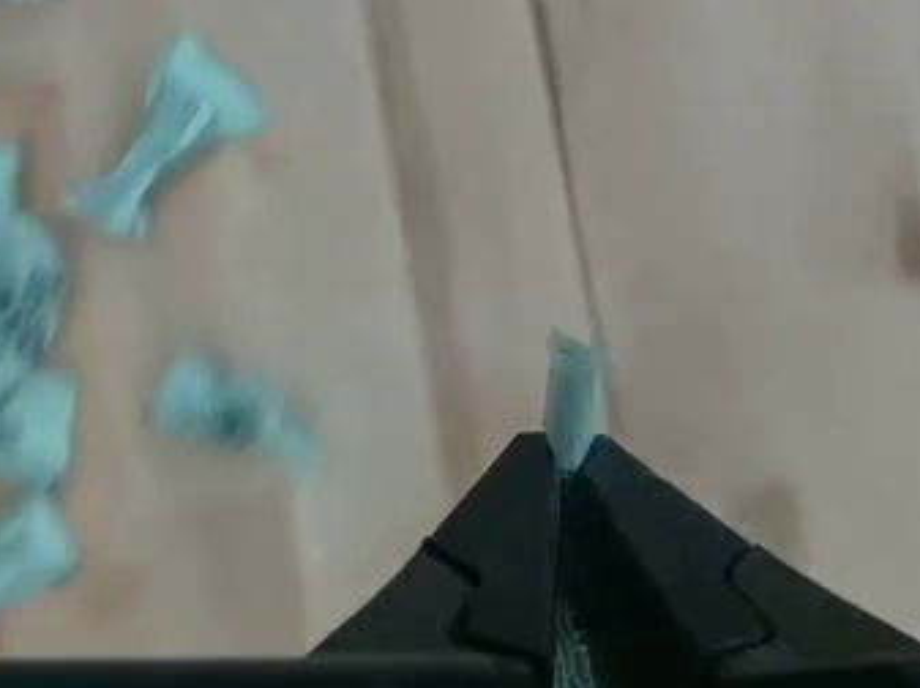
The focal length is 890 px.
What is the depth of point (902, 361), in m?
0.22
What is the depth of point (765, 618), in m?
0.06
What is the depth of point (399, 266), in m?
0.23
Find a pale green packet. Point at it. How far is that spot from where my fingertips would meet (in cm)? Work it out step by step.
Where the fingertips would meet: pixel (582, 482), depth ≈ 10.9 cm
Pale green packet: pixel (203, 102), depth ≈ 23.1 cm
Ahead = object depth - fingertip depth = 23.1 - 10.9 = 12.2 cm
Right of the fingertips ≈ -8.7 cm
Down from the fingertips ≈ -7.8 cm
Distance = sqrt(ahead^2 + right^2 + down^2) = sqrt(12.2^2 + (-8.7)^2 + (-7.8)^2) = 16.9 cm
